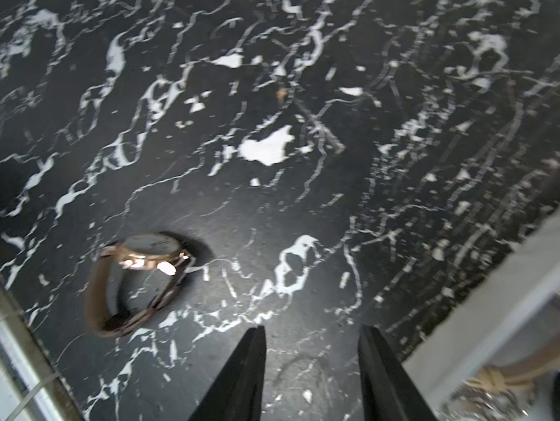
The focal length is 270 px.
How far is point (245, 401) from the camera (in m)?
0.080
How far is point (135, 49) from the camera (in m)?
0.225
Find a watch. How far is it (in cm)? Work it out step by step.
Location: (145, 250)
Opposite edges: (103, 247), (156, 311)
Span in pixels = sqrt((156 - 103)**2 + (311 - 247)**2) = 83 px
True span ~ 5.4 cm
Distance from the camera = focal length * true span / span in pixels = 270 * 5.4 / 83 = 17.6 cm
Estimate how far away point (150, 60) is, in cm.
22.2
